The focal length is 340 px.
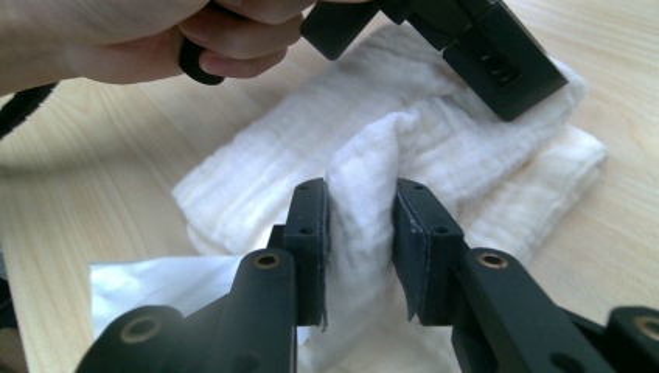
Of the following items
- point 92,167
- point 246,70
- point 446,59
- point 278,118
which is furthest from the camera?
point 92,167

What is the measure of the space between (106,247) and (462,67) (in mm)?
177

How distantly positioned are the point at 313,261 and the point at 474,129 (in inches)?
3.37

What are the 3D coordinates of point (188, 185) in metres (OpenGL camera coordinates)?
(-0.070, 0.000, -0.167)

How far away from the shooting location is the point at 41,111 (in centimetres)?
24.0

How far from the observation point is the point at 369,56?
0.556ft

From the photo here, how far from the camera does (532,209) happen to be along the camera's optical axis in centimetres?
11.0

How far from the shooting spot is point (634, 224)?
12.2 cm

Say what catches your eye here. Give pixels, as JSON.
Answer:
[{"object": "white label", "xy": [146, 283]}]

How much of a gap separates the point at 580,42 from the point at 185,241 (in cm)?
22.3

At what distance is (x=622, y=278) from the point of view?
0.372ft

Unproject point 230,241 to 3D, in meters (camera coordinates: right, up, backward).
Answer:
(-0.040, -0.022, -0.136)

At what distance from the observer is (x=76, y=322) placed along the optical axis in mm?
144

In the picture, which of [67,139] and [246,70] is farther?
[67,139]

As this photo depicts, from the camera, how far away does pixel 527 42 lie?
0.111 meters

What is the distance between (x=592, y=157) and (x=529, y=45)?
0.165ft

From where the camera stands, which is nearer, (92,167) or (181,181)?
(181,181)

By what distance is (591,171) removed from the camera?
0.413 feet
